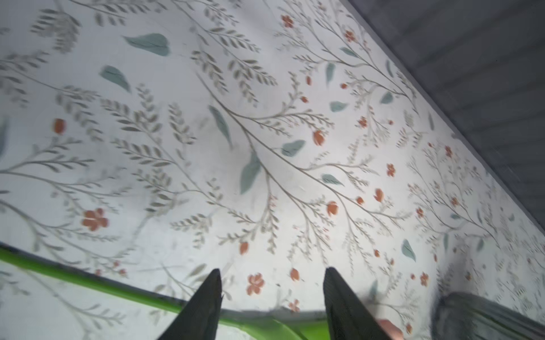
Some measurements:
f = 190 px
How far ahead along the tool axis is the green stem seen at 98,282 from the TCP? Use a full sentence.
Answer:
Along the gripper's pointing direction, the green stem seen at 98,282 lies ahead of the fingertips by 2.2 cm.
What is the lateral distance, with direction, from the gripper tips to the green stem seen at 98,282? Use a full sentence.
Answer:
With respect to the gripper tips, the lateral displacement of the green stem seen at 98,282 is 11.5 cm left.
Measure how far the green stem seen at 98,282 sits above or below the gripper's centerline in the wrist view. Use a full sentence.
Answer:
From the hand camera's perspective, the green stem seen at 98,282 is offset from the gripper centerline by 3.2 cm down.
